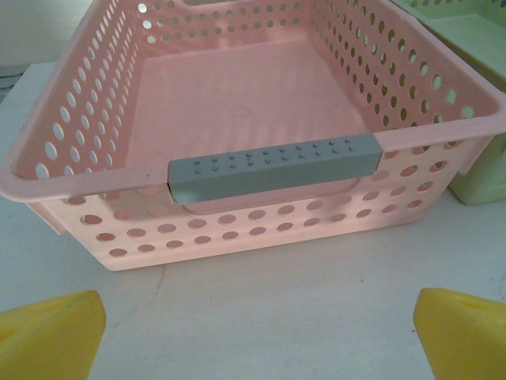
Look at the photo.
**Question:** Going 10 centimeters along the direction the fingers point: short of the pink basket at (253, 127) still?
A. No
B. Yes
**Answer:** B. Yes

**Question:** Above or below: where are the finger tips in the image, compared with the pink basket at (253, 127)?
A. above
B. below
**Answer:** B. below

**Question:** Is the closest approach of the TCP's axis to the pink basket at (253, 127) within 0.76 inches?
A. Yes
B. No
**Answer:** A. Yes

